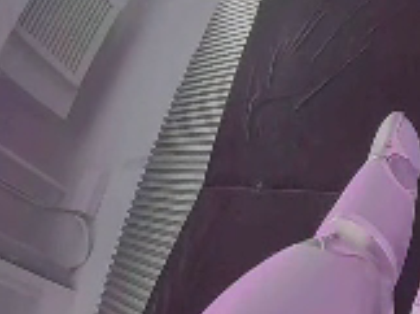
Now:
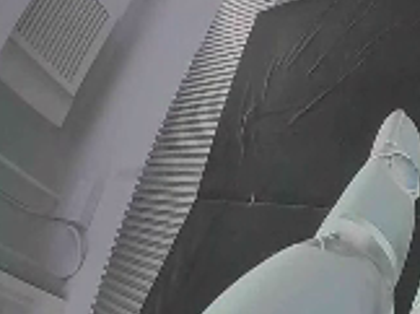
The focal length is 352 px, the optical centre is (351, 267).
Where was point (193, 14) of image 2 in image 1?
[196, 1]
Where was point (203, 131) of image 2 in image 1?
[209, 118]
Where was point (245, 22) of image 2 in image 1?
[248, 8]
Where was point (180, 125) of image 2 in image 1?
[185, 113]
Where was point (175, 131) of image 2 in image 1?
[180, 119]
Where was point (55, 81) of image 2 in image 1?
[59, 73]
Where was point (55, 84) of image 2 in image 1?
[59, 76]
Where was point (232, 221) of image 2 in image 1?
[239, 207]
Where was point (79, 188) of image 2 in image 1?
[85, 178]
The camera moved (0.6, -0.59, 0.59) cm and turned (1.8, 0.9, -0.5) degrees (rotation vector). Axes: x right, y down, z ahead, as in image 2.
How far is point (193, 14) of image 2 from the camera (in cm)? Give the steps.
Same point in image 1: (196, 1)
Lens distortion: too large to triangulate
Estimated depth ≈ 186.7 cm
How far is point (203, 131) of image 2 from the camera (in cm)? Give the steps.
Same point in image 1: (209, 118)
Lens distortion: too large to triangulate
Estimated depth ≈ 131.9 cm
